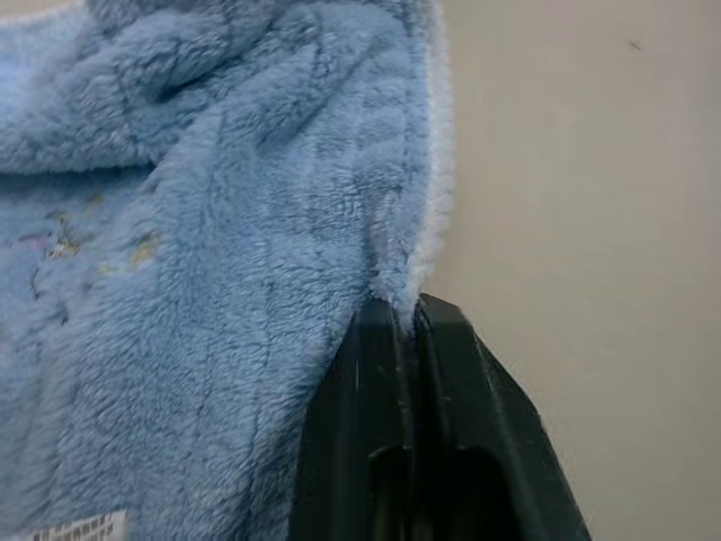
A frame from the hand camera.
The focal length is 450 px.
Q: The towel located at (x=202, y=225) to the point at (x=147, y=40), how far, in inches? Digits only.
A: 1.7
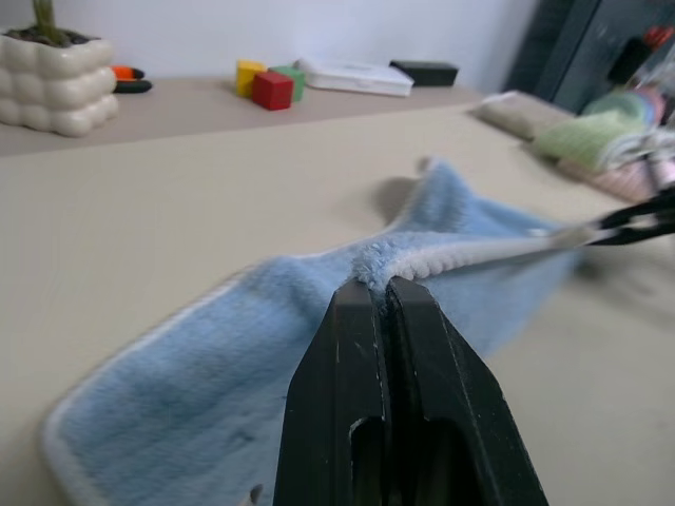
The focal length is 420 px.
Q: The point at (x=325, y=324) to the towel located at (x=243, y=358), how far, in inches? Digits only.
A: 5.7
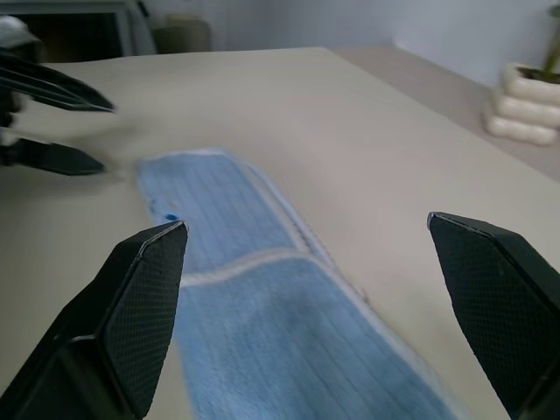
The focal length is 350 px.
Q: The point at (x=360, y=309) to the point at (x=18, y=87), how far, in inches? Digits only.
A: 10.4
